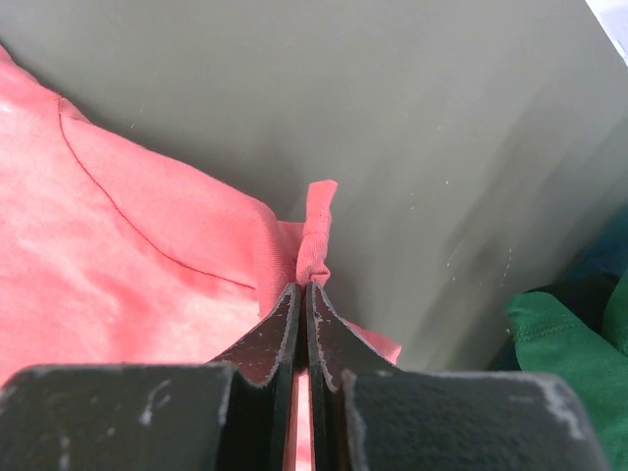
nearer of the green shirt near <559, 343> and the point at <430, 82>:
the green shirt near <559, 343>
front-most of the pink shirt near <118, 255>, the point at <272, 326>:
the point at <272, 326>
estimated 3D distance, the green shirt near <559, 343> to the point at <527, 370>:
2.1 centimetres
the point at <522, 168> depth value:
26.0 centimetres
lens-to-point at <533, 261> distance:
28.3 centimetres
depth of the point at <67, 216>:
17.1 centimetres
distance between the pink shirt near <118, 255> and the point at <67, 216>:
2.7 centimetres
